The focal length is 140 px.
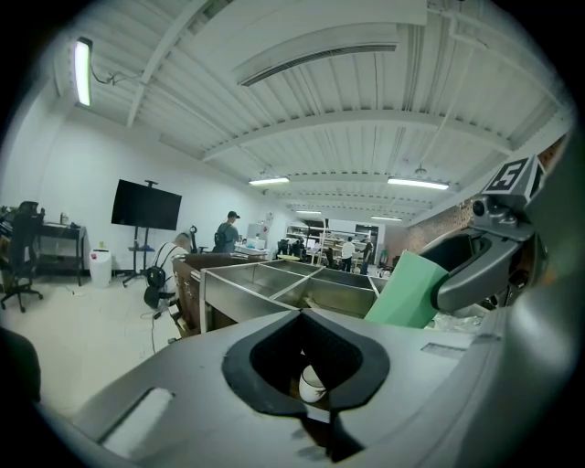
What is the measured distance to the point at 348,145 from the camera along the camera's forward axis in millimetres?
2010

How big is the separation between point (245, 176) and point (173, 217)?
95.22 inches

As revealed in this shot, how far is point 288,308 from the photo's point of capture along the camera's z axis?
210mm

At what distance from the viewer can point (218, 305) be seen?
0.890ft

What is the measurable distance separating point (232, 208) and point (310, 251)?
2.84 m

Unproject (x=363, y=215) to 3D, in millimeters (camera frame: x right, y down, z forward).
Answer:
(2315, -652, 4326)

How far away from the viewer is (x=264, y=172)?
2.94 m

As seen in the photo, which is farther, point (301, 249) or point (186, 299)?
point (301, 249)

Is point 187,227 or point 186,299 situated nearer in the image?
point 186,299

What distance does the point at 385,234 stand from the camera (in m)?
4.44

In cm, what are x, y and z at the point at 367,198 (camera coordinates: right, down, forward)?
(227.2, -111.1, 389.9)

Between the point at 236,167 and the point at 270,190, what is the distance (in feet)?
4.83

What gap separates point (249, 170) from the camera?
3417 mm

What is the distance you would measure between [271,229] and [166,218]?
3054 millimetres

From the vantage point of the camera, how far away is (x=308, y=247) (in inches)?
185.51

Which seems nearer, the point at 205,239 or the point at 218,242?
the point at 218,242

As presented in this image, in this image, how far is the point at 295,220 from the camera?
4827 millimetres

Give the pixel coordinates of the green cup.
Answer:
(406, 292)
